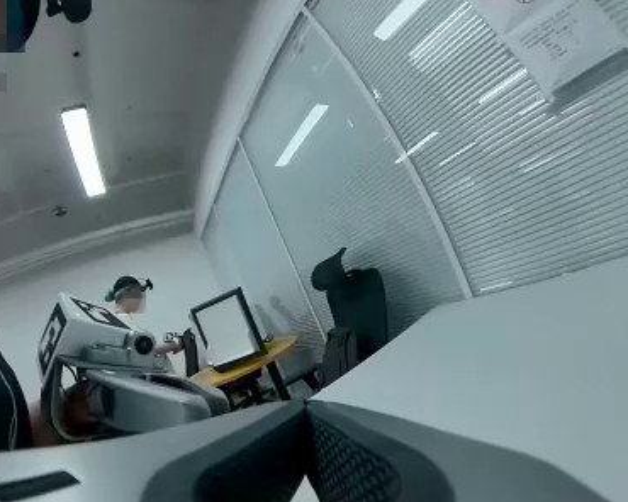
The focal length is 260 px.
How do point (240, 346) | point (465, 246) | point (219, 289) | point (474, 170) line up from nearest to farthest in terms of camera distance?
point (474, 170) → point (465, 246) → point (240, 346) → point (219, 289)

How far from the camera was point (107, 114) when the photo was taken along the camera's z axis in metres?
2.376

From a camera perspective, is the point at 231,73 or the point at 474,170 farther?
the point at 231,73

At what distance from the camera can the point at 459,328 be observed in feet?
2.232

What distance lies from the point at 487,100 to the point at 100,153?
4.023m

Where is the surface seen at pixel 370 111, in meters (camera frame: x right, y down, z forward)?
(0.250, -0.629, 1.077)

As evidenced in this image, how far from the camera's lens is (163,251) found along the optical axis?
143.40 inches

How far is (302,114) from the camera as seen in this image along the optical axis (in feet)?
4.642

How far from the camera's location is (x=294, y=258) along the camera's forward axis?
1.847 meters

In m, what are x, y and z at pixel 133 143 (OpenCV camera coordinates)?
(-2.379, -1.482, 2.919)

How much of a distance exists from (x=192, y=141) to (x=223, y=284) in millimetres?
1922

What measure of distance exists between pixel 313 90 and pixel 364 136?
44.8 cm

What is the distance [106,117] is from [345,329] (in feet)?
11.418

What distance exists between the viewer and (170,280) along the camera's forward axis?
351.6cm

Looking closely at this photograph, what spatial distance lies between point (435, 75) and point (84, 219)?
4556mm

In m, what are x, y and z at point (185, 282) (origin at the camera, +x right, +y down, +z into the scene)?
(-1.915, 0.442, 3.578)

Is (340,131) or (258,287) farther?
(258,287)

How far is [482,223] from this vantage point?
2.710ft

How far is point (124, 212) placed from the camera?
3.456m

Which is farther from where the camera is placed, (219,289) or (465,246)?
(219,289)

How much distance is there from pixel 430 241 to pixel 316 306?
0.994 metres

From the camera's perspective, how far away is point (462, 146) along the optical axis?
2.694 ft

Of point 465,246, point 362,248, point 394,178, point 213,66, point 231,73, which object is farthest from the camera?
point 213,66
